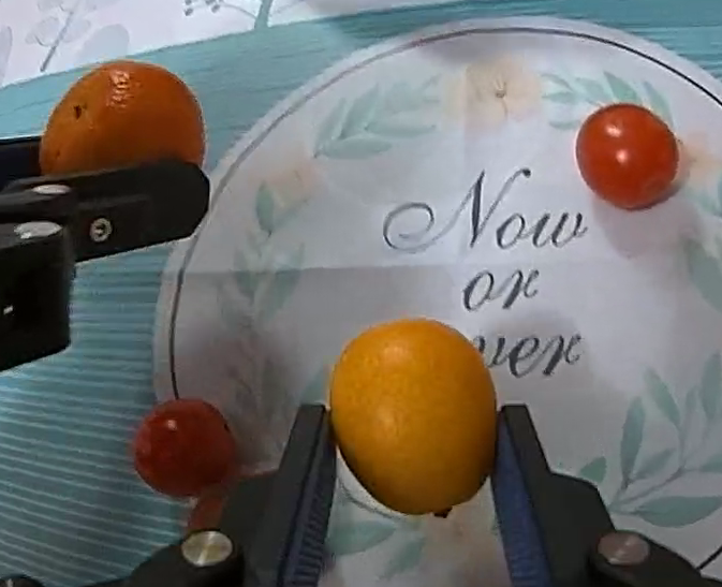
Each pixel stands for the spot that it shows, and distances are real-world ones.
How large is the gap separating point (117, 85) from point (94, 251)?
4.4 cm

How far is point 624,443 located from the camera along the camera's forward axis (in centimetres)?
15.0

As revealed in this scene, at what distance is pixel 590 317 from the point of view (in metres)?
0.166

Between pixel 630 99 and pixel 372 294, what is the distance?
0.102 m

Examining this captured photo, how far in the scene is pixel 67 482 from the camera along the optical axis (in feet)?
0.629

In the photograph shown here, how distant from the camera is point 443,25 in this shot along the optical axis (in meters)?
0.224

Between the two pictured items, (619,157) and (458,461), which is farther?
(619,157)

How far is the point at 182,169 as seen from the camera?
5.75 inches

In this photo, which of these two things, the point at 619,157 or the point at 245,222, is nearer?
the point at 619,157

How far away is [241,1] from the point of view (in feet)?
0.872

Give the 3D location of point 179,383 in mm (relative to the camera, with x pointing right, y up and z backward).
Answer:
(-56, -28, -194)

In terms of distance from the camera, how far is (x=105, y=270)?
0.222 meters

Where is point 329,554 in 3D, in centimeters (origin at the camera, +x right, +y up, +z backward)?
(-0.9, -6.7, -16.0)

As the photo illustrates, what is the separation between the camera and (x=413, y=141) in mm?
206

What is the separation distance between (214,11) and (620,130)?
0.192 m

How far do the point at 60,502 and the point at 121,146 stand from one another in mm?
119
